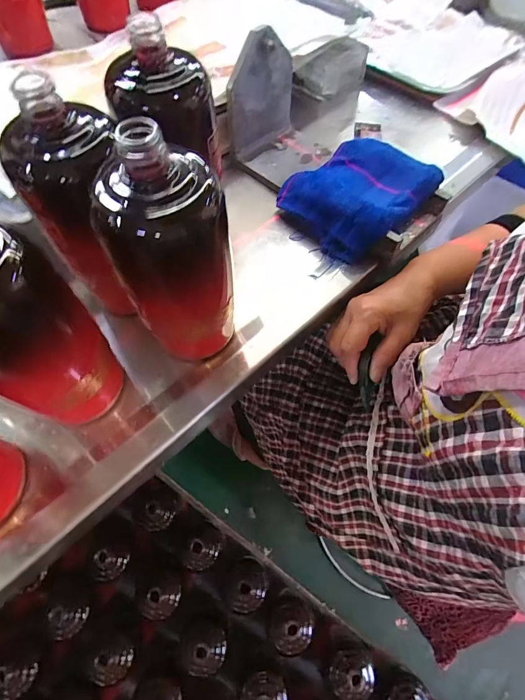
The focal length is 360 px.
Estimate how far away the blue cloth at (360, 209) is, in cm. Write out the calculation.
Edges: (418, 160), (325, 255)
True size ≈ 15.3 cm
Apparent size = √((418 - 325)² + (255 - 160)²) = 133 px
Depth = focal length × true size / apparent size = 360 × 15.3 / 133 = 41.4 cm
